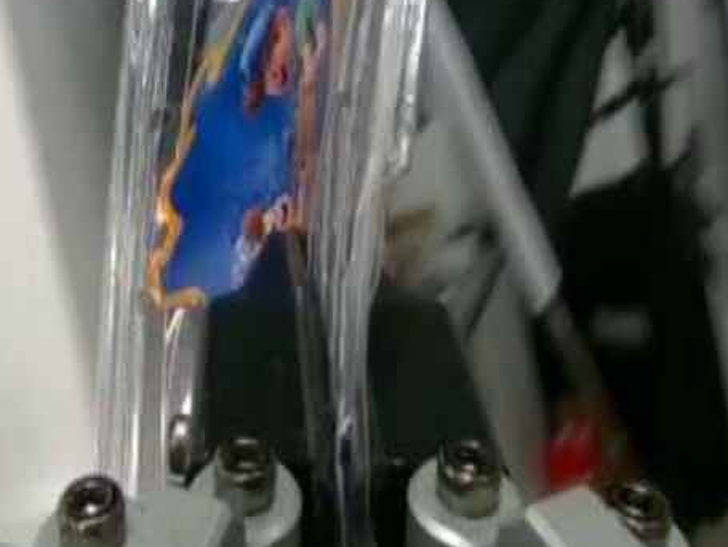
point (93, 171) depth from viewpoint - 0.82 m
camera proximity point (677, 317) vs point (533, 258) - point (533, 258)
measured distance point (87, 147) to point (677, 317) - 1.85 m
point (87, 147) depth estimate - 0.81 m
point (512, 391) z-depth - 2.26 m
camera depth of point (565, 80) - 1.16 m
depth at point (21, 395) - 0.77 m
